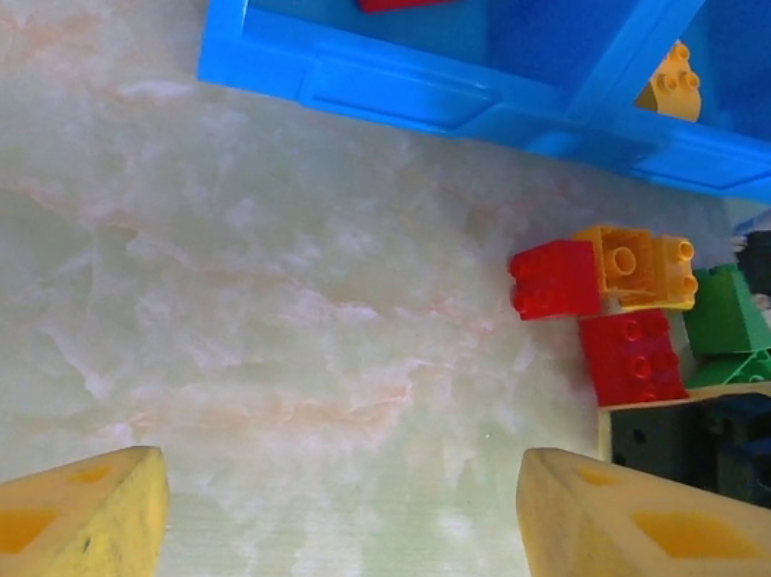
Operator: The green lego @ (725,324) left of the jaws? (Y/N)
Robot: N
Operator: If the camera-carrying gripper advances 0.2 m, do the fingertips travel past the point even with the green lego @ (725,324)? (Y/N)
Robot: Y
